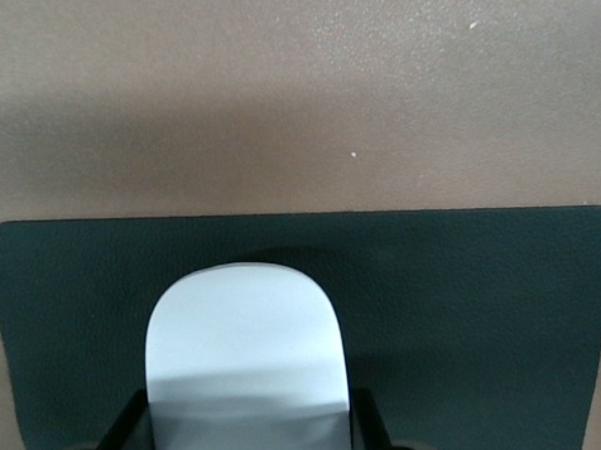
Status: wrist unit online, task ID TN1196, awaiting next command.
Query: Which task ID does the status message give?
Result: TN1196
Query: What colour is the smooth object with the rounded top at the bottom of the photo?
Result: It is white.
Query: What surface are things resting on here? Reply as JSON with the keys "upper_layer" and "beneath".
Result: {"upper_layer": "dark green textured mat", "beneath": "tan or light brown surface"}
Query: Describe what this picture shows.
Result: A smooth white object with a rounded end, resembling a computer mouse, is seen over a dark green mat on a tan surface, with black parts on either side of it at the bottom edge.
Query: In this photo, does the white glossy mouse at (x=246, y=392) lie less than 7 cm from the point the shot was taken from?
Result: no
